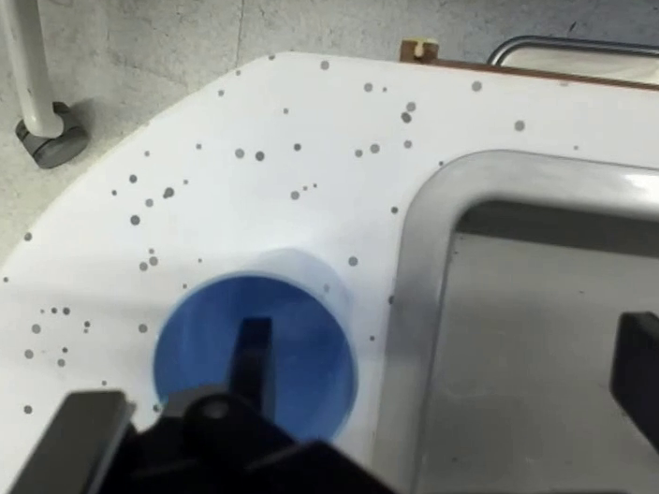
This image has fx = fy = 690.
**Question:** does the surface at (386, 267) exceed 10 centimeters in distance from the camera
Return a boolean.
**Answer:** true

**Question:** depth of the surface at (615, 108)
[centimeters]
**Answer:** 21.1

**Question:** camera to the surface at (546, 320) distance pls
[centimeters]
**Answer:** 27.4

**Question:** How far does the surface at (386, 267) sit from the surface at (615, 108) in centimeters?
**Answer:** 8.6

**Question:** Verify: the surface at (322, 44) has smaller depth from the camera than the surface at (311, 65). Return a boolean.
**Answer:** false

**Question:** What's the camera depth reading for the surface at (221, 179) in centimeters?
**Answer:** 22.6

